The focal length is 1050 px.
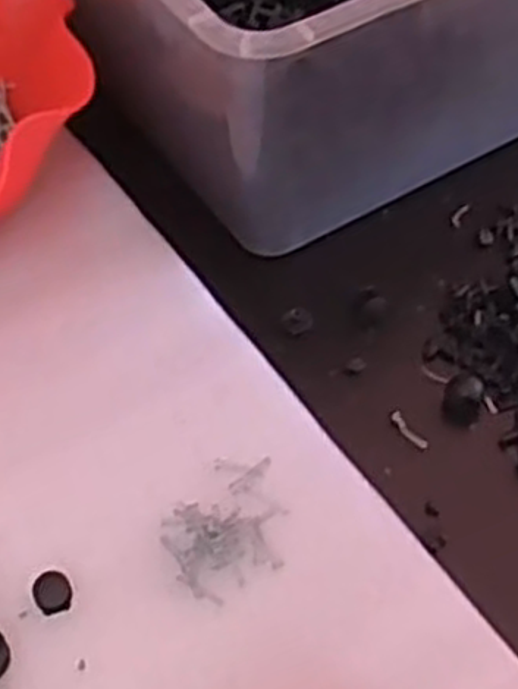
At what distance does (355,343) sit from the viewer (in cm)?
45.1

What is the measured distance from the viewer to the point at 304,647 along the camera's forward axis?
1.172ft

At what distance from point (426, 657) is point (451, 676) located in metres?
0.010

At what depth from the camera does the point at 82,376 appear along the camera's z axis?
42.8 cm

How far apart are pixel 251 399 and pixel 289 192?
0.088 m

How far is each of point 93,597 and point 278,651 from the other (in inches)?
2.70

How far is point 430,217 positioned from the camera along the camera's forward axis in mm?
501

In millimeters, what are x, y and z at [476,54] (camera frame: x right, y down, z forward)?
(91, -121, 440)

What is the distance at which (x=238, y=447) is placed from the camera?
1.327 ft

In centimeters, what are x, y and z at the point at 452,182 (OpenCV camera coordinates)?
(9.4, -7.9, 51.2)

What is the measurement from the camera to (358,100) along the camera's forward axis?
0.414 meters

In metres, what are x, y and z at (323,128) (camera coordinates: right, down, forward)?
(0.025, -0.085, 0.415)

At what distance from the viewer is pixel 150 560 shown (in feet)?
1.243

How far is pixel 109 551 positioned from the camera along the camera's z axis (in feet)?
1.253

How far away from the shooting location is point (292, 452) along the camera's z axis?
1.320 feet

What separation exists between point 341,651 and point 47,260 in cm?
21.4

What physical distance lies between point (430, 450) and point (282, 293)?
0.327ft
